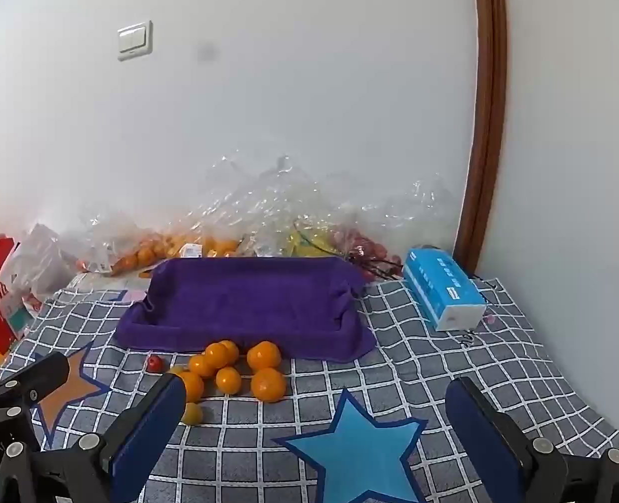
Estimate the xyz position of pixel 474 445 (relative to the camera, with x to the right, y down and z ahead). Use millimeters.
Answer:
(53, 60, 73)

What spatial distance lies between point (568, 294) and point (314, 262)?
1.575ft

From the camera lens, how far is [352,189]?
686 mm

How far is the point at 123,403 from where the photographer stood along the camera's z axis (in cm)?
30.6

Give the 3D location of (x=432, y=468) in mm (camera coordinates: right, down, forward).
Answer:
(128, 219, 240)

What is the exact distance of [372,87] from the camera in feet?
1.94

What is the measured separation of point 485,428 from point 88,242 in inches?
24.94

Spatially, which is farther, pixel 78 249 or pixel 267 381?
pixel 78 249

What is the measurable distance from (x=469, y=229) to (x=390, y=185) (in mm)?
236

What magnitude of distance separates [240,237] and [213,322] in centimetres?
23.5

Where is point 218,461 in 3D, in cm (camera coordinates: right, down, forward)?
(-9.5, 21.0, 25.0)

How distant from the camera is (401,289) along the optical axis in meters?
0.52

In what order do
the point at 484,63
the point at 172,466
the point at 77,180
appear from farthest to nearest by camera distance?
the point at 77,180, the point at 484,63, the point at 172,466

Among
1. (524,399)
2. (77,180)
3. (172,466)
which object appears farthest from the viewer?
(77,180)

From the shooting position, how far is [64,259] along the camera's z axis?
626 millimetres

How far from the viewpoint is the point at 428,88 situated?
59.0 centimetres

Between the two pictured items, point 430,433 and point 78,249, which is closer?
point 430,433

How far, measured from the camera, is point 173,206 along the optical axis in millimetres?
672

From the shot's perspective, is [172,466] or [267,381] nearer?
[172,466]

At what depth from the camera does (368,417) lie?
0.31 metres

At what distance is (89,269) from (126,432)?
0.66 metres

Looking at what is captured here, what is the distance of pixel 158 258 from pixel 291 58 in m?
0.52

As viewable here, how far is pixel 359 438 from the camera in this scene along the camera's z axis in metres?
0.28
